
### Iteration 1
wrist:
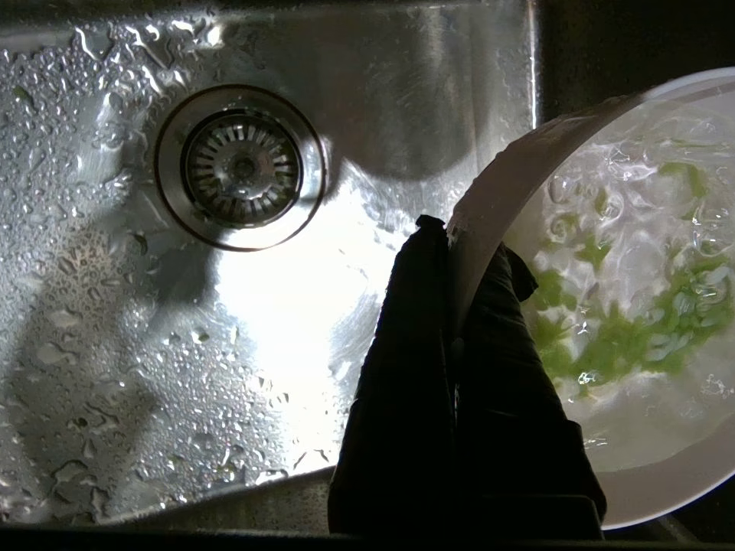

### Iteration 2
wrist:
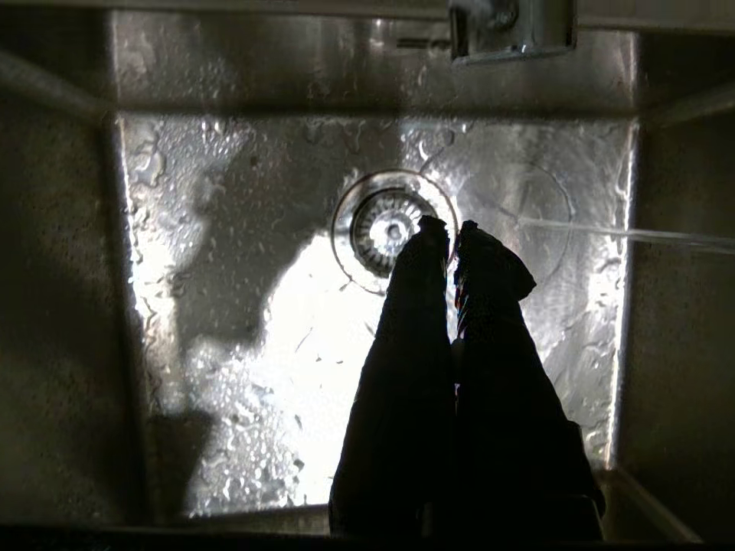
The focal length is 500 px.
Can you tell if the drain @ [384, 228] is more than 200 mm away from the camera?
yes
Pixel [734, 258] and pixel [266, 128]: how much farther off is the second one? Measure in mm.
about 73 mm
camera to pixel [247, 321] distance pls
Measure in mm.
about 453 mm
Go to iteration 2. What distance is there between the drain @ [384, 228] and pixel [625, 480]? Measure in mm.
about 354 mm
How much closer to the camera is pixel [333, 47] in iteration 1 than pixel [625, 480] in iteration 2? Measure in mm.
151 mm
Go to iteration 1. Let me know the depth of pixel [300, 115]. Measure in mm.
about 349 mm
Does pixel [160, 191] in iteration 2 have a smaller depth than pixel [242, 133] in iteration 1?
no
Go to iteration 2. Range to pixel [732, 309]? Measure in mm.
about 355 mm
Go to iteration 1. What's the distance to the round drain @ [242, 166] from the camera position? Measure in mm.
about 353 mm
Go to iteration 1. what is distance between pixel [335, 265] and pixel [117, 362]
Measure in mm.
about 174 mm
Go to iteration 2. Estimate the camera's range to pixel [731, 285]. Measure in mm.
about 355 mm
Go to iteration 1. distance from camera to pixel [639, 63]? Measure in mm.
about 260 mm
